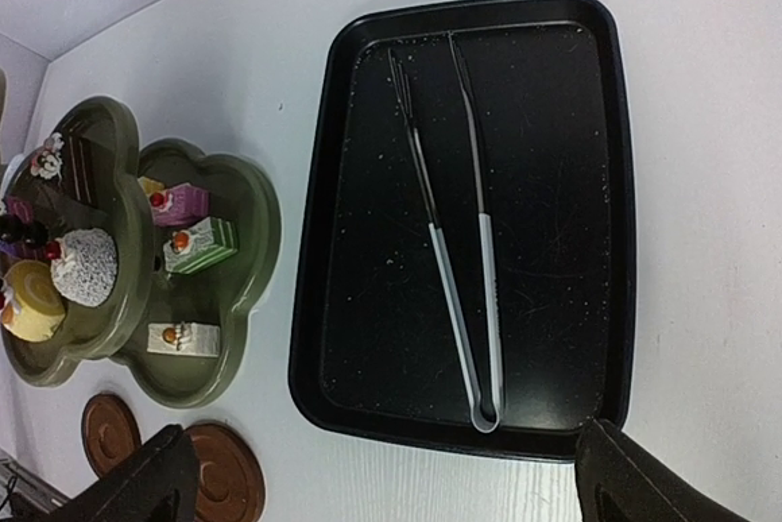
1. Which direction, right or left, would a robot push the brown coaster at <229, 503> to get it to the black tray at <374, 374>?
Right.
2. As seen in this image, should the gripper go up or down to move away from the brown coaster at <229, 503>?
Up.
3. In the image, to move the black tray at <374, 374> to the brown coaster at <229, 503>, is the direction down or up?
Down.
